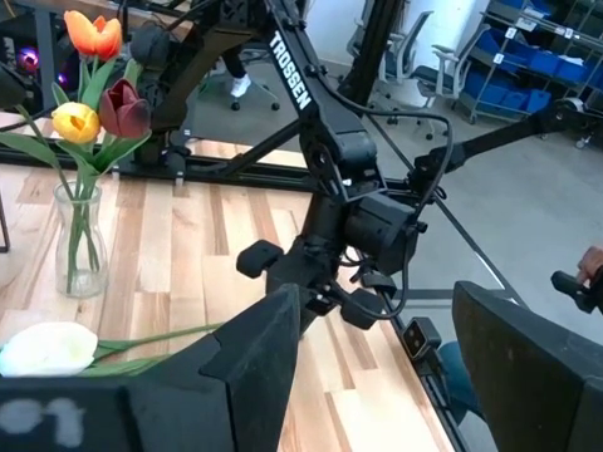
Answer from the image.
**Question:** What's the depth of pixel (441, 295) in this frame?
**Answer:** approximately 2116 mm

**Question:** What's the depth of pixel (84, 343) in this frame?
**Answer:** approximately 222 mm

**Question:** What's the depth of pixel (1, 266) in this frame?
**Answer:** approximately 545 mm

